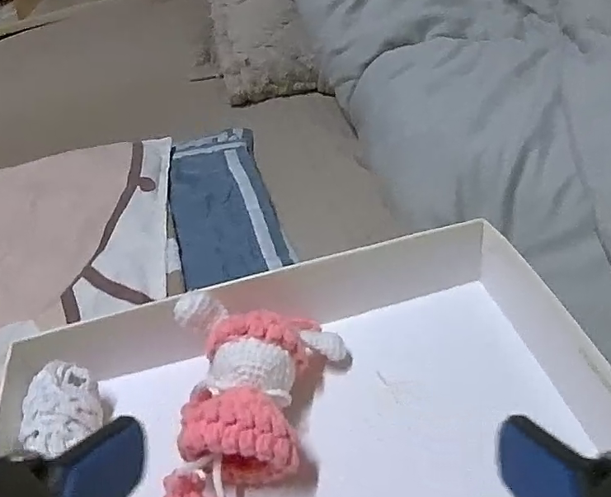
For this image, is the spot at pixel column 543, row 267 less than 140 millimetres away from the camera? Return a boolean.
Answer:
False
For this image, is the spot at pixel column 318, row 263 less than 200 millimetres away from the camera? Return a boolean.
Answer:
False
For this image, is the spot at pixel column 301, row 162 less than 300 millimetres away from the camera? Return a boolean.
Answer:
False
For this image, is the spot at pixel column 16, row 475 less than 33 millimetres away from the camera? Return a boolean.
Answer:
False
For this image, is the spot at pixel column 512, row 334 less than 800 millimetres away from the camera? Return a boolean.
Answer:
True
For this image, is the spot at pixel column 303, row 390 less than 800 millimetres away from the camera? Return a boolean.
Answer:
True
